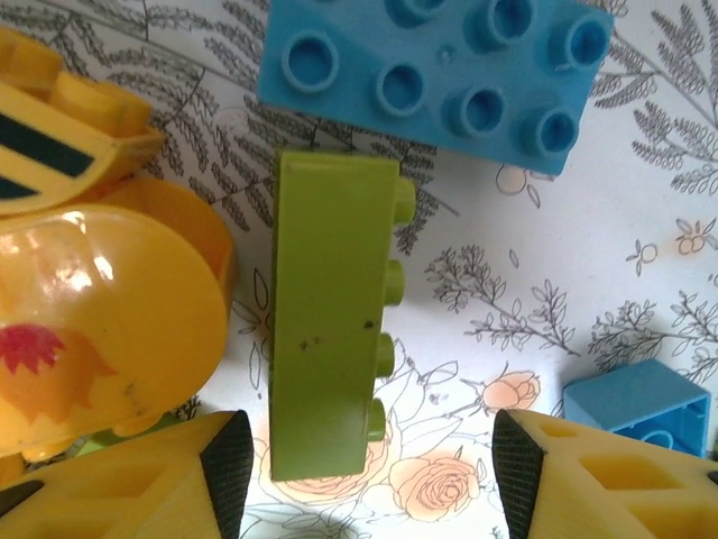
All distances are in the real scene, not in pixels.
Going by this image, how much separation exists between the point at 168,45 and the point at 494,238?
8.6 centimetres

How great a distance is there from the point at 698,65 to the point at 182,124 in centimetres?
12.7

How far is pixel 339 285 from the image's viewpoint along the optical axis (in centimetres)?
7.9

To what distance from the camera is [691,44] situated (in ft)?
0.354

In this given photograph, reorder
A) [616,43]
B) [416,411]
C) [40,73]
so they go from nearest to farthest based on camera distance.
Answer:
[40,73] → [616,43] → [416,411]

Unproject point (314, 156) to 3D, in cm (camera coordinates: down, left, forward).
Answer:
(-1.9, 0.8, 7.2)

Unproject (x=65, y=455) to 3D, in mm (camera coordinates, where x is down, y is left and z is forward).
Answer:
(42, 68, 99)

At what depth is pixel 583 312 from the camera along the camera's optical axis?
0.128 meters

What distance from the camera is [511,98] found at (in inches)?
3.29

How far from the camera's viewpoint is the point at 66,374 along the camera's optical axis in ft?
0.229

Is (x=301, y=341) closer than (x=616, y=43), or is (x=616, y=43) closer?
(x=301, y=341)

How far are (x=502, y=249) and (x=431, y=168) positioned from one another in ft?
0.098

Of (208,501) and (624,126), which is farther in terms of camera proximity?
(624,126)

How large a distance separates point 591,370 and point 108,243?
0.445ft

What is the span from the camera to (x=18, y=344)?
0.218 ft

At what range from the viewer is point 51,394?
70mm

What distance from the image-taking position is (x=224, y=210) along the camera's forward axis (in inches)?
3.85
